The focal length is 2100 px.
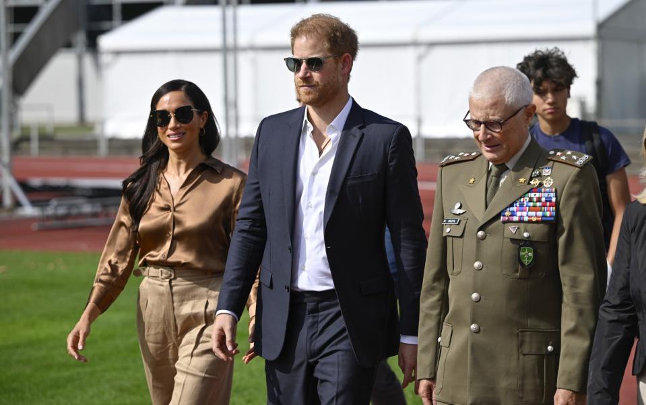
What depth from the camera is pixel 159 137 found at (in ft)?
33.4

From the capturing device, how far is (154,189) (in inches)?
396

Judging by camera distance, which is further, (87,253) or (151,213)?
(87,253)

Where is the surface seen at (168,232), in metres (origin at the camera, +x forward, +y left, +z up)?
(9.80, 0.72, -0.14)

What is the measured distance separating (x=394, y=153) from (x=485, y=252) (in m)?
1.01

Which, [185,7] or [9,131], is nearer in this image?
[9,131]

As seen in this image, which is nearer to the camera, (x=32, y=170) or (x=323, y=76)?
(x=323, y=76)

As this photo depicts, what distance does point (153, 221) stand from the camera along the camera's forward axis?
389 inches

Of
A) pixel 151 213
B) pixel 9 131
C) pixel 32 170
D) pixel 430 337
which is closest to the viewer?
pixel 430 337

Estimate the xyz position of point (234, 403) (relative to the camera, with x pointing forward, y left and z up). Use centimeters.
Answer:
(1418, 60, -135)

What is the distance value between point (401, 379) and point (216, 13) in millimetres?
55681

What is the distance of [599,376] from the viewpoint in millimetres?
6684

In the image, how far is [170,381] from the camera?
32.0 feet

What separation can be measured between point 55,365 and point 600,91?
40.3m

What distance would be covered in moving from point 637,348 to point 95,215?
35330mm

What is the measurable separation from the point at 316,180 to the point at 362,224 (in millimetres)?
252

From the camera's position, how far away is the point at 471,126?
7.32 m

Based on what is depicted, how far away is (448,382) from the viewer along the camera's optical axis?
24.8 ft

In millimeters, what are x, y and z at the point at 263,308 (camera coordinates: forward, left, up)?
(8383, 239, -421)

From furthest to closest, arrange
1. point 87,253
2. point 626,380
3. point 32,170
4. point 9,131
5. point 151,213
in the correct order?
point 32,170
point 9,131
point 87,253
point 626,380
point 151,213

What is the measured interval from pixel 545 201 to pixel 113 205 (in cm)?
3430

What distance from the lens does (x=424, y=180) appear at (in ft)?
169

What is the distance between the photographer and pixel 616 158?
36.7 ft
